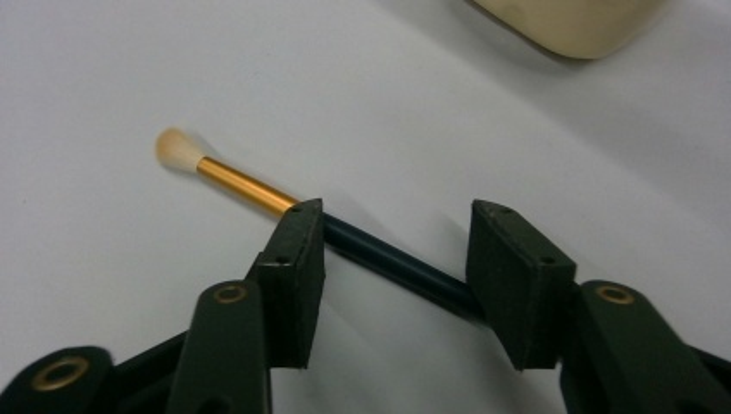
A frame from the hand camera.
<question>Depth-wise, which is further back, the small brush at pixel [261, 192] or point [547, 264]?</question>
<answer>The small brush at pixel [261, 192].</answer>
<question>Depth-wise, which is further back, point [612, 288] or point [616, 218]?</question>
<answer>Point [616, 218].</answer>
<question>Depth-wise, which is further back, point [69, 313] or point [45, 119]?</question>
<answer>Point [45, 119].</answer>
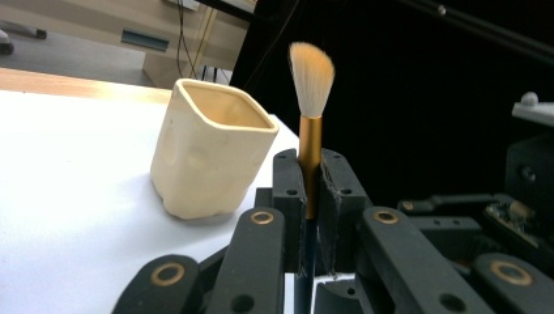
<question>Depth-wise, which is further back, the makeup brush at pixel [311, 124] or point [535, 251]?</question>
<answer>Point [535, 251].</answer>
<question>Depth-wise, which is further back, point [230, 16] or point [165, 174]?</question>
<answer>Point [230, 16].</answer>
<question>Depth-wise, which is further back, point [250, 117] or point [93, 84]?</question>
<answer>Point [93, 84].</answer>
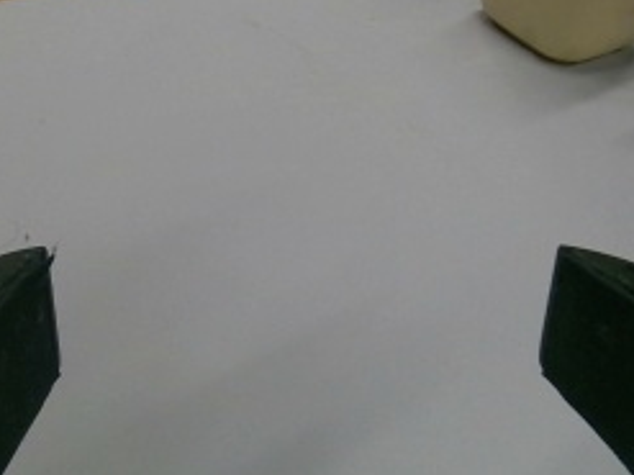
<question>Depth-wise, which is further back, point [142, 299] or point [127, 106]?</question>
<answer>Point [127, 106].</answer>
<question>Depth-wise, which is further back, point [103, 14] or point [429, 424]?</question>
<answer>Point [103, 14].</answer>
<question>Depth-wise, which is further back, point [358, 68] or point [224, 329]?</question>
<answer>Point [358, 68].</answer>
